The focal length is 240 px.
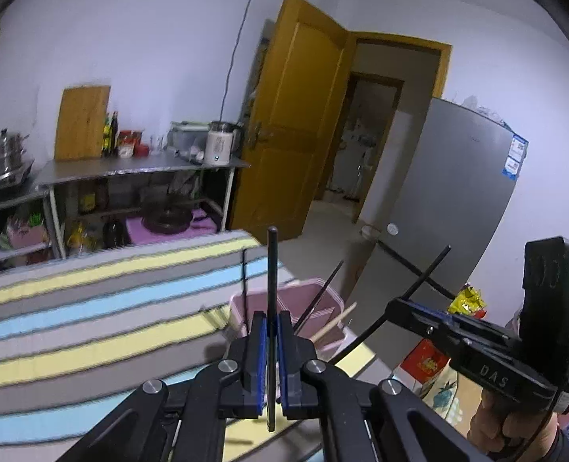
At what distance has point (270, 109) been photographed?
141.4 centimetres

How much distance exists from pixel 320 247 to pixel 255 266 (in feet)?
5.86

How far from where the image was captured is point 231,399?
0.06 metres

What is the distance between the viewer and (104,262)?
437 millimetres

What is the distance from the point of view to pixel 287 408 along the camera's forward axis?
2.34 inches

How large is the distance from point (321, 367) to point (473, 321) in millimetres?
179

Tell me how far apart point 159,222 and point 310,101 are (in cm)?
130.1

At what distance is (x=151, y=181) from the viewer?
1397 millimetres

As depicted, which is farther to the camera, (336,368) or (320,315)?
(320,315)

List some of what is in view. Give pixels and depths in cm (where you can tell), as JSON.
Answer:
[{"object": "striped cloth", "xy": [77, 318], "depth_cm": 29.4}, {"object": "grey fridge", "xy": [442, 215], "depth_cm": 89.6}, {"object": "open yellow door", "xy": [287, 136], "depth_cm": 163.1}, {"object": "black chopstick", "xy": [272, 267]}, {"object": "pink utensil holder", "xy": [327, 299]}]

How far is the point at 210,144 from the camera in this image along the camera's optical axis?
1227mm

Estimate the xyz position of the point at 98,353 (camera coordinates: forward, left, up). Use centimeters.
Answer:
(26.1, 28.9, -18.3)

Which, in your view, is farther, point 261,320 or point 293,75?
point 293,75

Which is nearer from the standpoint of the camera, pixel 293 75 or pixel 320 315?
pixel 320 315

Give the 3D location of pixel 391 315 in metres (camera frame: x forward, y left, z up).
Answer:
(0.161, -0.080, -0.061)

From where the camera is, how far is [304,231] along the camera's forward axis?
251.9cm

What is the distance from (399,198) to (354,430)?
1141mm

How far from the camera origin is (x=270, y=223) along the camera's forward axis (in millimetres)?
1960
